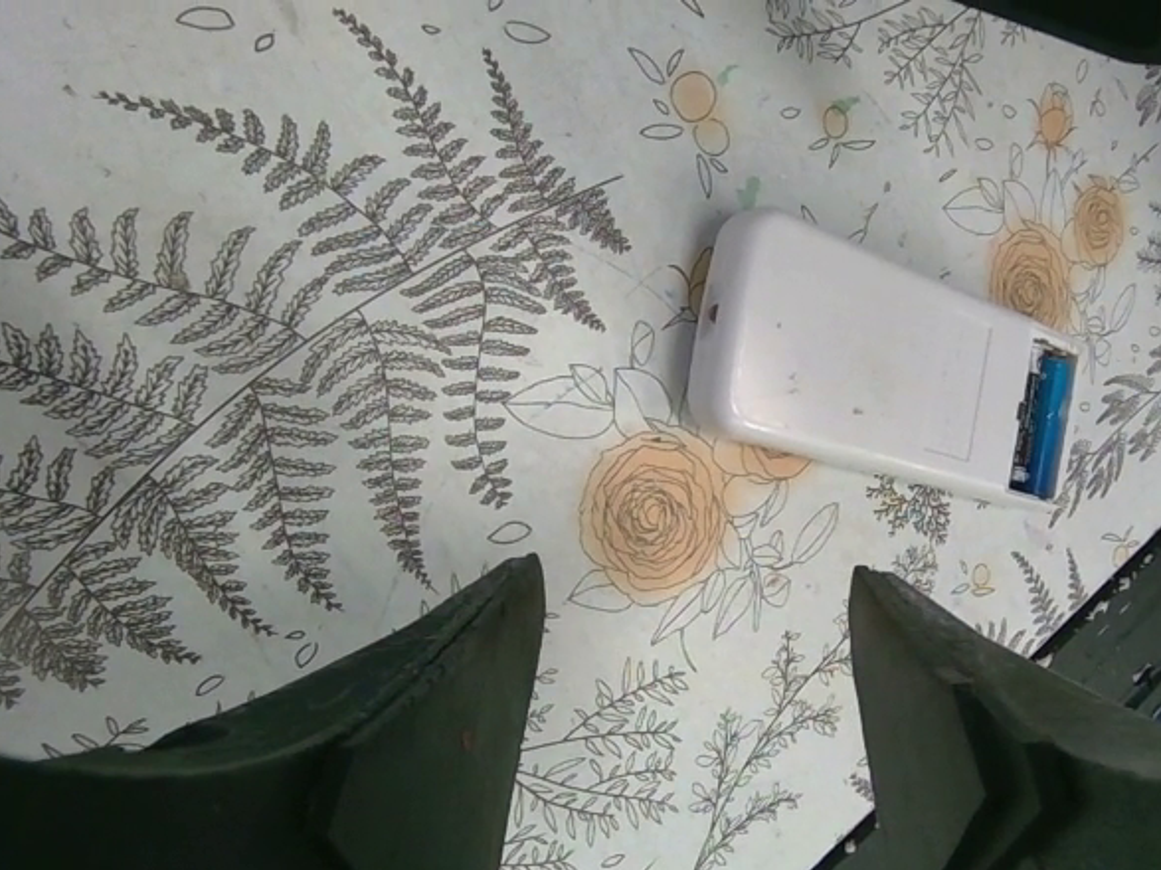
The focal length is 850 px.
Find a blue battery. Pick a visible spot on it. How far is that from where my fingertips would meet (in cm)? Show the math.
Where the fingertips would meet: pixel (697, 591), depth ≈ 14.9 cm
Blue battery: pixel (1059, 364), depth ≈ 25.7 cm
Forward = object depth - fingertip depth = 25.7 - 14.9 = 10.8 cm
Right of the fingertips ≈ 10.8 cm
Down from the fingertips ≈ -5.5 cm
Straight-line distance = sqrt(forward^2 + right^2 + down^2) = sqrt(10.8^2 + 10.8^2 + (-5.5)^2) = 16.2 cm
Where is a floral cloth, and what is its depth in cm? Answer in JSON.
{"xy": [289, 248], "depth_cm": 15.8}
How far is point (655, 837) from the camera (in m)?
0.209
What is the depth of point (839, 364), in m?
0.205
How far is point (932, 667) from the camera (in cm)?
9.7
